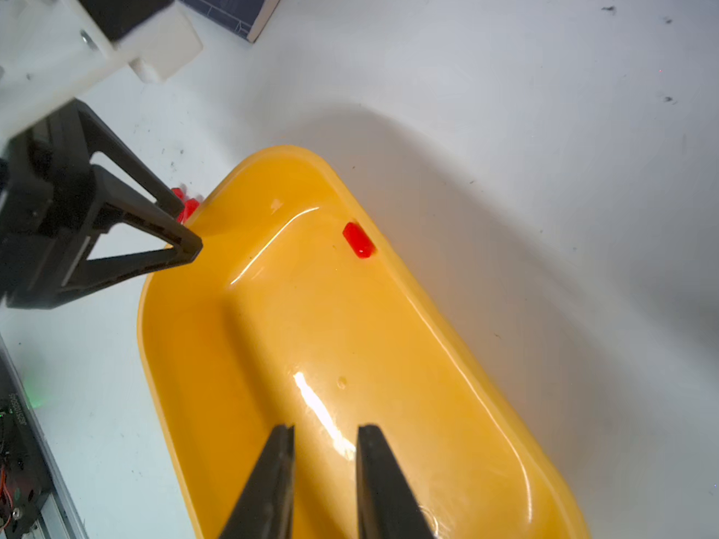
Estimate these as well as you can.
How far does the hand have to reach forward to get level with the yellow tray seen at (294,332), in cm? 13.6cm in the pointing direction.
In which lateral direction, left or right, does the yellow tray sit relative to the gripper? Left, judging by the image.
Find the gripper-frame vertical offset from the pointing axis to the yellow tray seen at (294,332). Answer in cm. You'd move 8.0cm down.
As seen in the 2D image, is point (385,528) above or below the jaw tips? In the 2D image, point (385,528) is below the jaw tips.
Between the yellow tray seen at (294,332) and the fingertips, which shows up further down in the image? In the image, the fingertips appear further down.
